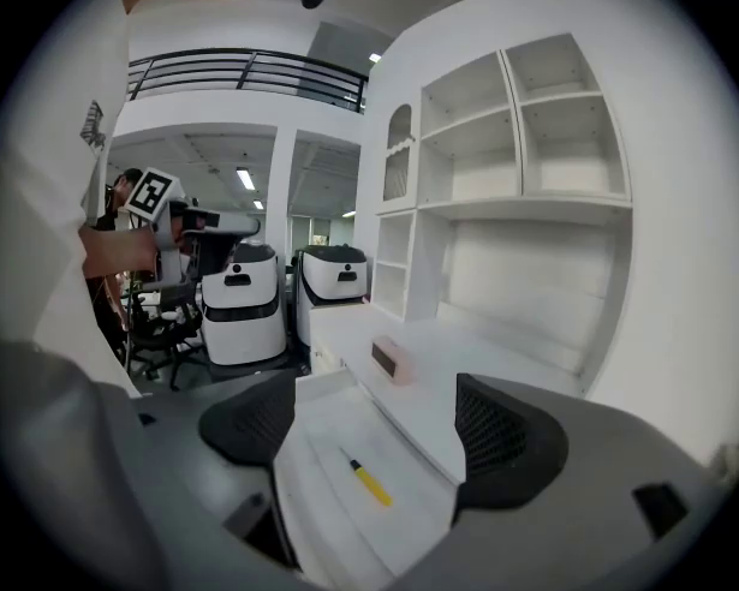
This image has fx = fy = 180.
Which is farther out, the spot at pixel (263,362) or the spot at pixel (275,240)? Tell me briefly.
The spot at pixel (275,240), by depth.
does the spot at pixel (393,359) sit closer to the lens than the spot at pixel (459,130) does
yes
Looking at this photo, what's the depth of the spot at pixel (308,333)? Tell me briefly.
Close to 1.42m.
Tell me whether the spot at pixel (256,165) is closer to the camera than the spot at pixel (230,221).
no
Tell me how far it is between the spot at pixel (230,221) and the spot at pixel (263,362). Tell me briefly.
Looks like 1.33m.
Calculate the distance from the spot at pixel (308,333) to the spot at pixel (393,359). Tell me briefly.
Roughly 1.16m.
